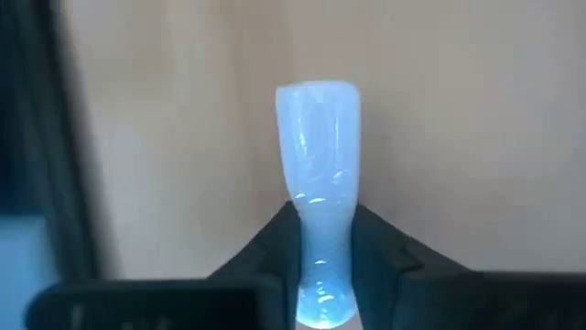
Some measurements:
Going straight from the pale translucent tube at pixel (317, 183) to point (219, 159) covers 4.6 cm.
Going straight from point (305, 281) to point (139, 203) covers 7.9 cm.
Going straight from point (302, 76) to point (314, 112) covers 2.7 cm.
Going straight from point (128, 157) to point (510, 252) covers 15.0 cm.
